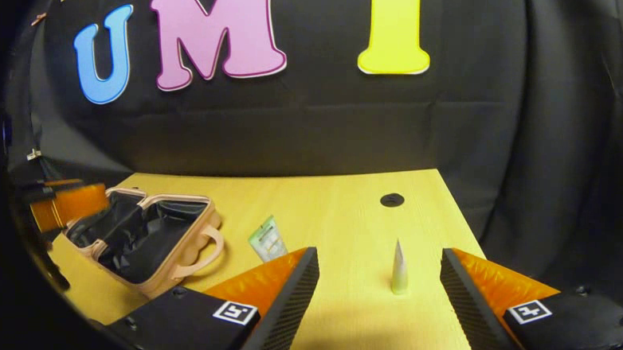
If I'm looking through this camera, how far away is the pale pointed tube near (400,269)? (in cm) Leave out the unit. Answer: 29.7
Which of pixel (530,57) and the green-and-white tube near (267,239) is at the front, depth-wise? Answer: green-and-white tube near (267,239)
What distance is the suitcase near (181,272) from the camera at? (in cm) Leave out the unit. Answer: 36.4
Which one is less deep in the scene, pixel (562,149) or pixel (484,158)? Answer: pixel (562,149)
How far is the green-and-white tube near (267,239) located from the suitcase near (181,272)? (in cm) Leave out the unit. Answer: 20.0
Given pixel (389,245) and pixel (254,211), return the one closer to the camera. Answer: pixel (389,245)
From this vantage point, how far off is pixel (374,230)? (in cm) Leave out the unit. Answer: 46.8
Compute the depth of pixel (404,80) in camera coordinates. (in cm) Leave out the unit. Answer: 49.5
